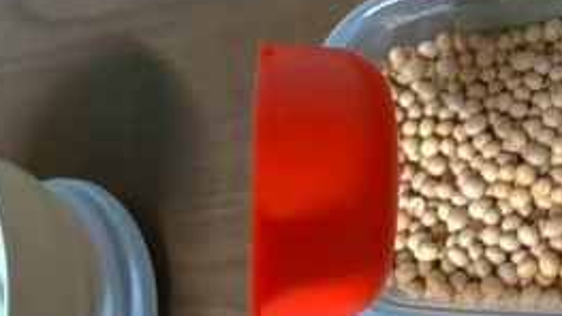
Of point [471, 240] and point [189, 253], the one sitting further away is point [189, 253].
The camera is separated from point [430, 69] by 0.248 m.
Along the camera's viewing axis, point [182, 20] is 0.396 m out.
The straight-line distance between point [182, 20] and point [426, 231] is 0.217 m.
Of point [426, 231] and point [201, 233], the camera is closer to point [426, 231].
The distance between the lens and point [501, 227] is 0.224 m.
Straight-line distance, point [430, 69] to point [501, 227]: 0.061 m.
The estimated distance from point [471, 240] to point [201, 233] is 0.173 m.
